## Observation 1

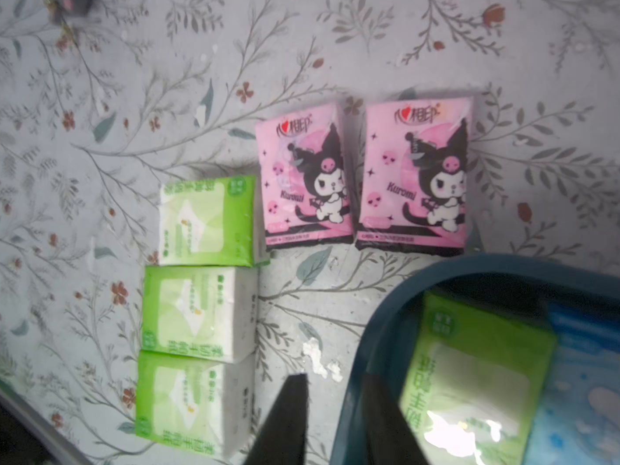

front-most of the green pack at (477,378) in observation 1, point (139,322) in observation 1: green pack at (477,378) in observation 1
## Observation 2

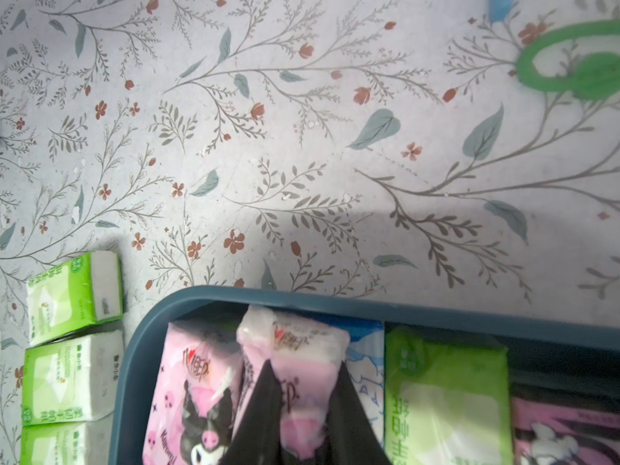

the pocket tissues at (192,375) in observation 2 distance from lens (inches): 5
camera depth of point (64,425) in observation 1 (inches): 11
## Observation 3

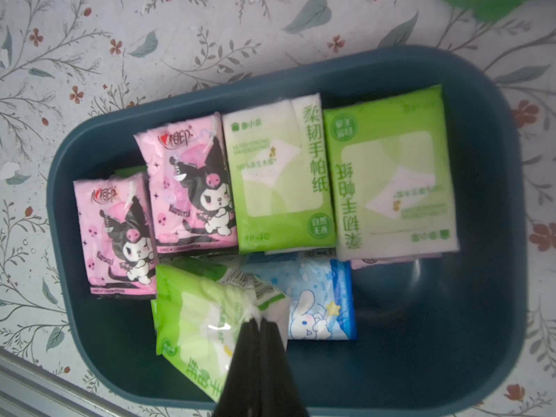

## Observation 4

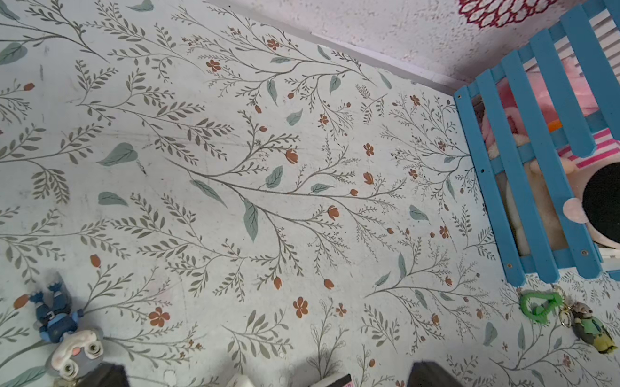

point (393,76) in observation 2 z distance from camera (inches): 7
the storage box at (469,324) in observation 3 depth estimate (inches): 5
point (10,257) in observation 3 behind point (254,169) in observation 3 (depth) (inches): 4
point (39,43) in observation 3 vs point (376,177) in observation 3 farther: point (39,43) in observation 3
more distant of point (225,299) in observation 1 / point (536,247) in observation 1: point (225,299) in observation 1
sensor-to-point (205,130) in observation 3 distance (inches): 5
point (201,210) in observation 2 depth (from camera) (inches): 8
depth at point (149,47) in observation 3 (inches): 7
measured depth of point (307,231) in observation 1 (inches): 6
